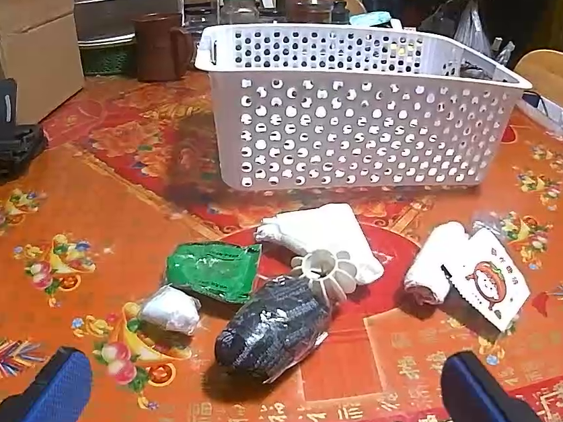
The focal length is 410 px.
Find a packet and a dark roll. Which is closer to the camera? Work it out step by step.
Packet: pixel (214, 270), depth ≈ 28.0 cm
Dark roll: pixel (274, 330), depth ≈ 20.8 cm
Comparison: 20.8 < 28.0
Answer: dark roll
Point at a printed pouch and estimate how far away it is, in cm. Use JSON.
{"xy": [490, 287], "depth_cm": 25.9}
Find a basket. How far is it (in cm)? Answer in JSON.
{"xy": [358, 122], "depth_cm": 32.1}
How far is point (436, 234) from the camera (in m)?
0.29
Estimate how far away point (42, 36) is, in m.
0.48
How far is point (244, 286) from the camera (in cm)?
26.9
